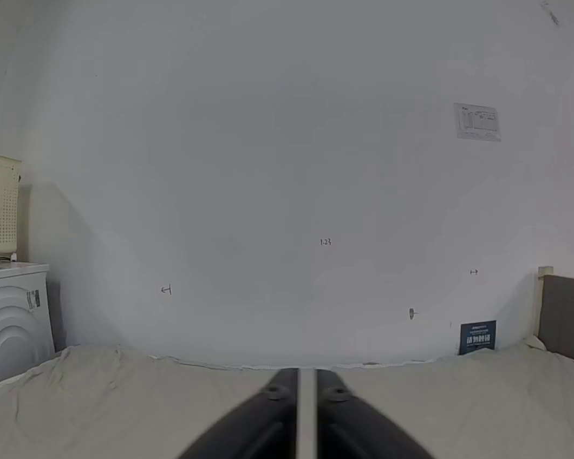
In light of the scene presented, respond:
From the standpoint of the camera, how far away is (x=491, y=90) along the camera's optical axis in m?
1.112

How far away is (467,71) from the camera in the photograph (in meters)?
1.123

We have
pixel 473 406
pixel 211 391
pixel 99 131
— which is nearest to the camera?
pixel 473 406

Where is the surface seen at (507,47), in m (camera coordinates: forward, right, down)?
(1.106, 1.082, -0.933)

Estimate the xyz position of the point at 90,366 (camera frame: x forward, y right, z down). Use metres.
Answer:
(0.910, -0.722, 0.487)

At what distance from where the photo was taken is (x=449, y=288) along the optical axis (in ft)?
3.638

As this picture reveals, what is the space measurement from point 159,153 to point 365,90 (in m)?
0.894

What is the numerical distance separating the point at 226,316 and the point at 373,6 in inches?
59.99

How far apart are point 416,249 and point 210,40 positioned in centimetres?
127.1

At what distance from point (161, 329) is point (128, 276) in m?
0.270

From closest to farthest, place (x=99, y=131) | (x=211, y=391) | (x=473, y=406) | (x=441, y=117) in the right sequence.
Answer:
(x=473, y=406) < (x=211, y=391) < (x=441, y=117) < (x=99, y=131)

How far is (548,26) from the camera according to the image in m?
1.082

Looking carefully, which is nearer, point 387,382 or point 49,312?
point 387,382

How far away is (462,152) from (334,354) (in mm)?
979

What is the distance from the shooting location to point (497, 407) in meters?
0.605

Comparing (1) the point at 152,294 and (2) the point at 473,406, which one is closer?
(2) the point at 473,406

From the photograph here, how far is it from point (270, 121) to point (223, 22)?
0.579 metres

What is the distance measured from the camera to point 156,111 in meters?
1.227

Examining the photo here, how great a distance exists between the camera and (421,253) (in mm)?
1124

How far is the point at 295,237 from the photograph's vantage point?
1.164 metres

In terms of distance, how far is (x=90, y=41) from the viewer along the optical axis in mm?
1279

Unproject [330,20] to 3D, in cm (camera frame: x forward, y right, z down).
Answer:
(117.4, 17.8, -93.8)

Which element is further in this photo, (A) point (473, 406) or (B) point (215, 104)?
(B) point (215, 104)
